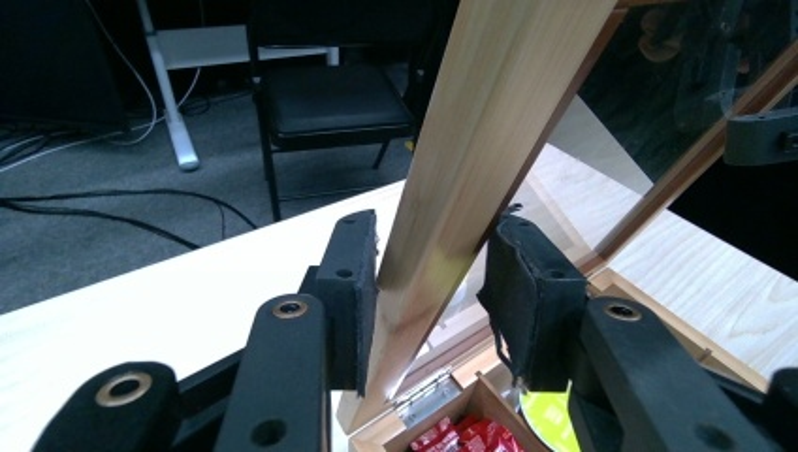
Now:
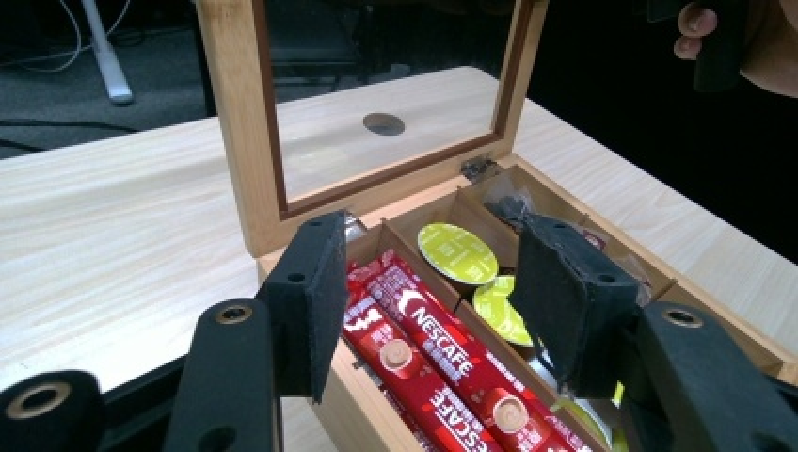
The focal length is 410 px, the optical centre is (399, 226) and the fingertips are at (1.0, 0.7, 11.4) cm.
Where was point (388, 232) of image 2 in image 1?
[484, 390]
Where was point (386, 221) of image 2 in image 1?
[482, 375]
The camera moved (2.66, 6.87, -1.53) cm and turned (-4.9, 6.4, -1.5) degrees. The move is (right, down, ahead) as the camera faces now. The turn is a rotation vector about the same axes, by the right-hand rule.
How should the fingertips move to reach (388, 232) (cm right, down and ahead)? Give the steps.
Same point in image 1: (484, 390)
Lens distortion: small
Corrected for the turn = (484, 390) rotated by (4.9, -6.4, 1.5) degrees = (432, 350)
Disparity in y = 350 - 232 = 118 px
Pixels from centre = 350 - 226 = 124 px
Depth = (focal length × move down - pixels from centre × move ahead) / disparity = (410 × 6.87 - 124 × (-1.53)) / 118 = (2816.7 - (-189.72)) / 118 = 3006.42 / 118 = 25.5 cm
Right of the camera = (x - centre x) × depth / focal length = (388 - 399) × 25.5 / 410 = -0.7 cm
Down from the camera = (y - centre y) × depth / focal length = (232 - 226) × 25.5 / 410 = 0.4 cm
Offset = (right, down, depth) - fingertips = (-0.7, 0.4, 25.5) - (1.0, 0.7, 11.4) = (-1.7, -0.3, 14.1) cm
Is that point where the fingertips would close? no
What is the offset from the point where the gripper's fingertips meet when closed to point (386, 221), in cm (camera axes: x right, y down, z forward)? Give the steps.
Same point in image 1: (482, 375)
Lens distortion: small
Corrected for the turn = (482, 375) rotated by (4.9, -6.4, 1.5) degrees = (430, 336)
Disparity in y = 336 - 221 = 115 px
Pixels from centre = 336 - 226 = 110 px
Depth = (focal length × move down - pixels from centre × move ahead) / disparity = (410 × 6.87 - 110 × (-1.53)) / 115 = (2816.7 - (-168.3)) / 115 = 2985 / 115 = 26.0 cm
Right of the camera = (x - centre x) × depth / focal length = (386 - 399) × 26.0 / 410 = -0.8 cm
Down from the camera = (y - centre y) × depth / focal length = (221 - 226) × 26.0 / 410 = -0.3 cm
Offset = (right, down, depth) - fingertips = (-0.8, -0.3, 26.0) - (1.0, 0.7, 11.4) = (-1.8, -1.0, 14.6) cm
Is that point where the fingertips would close? no
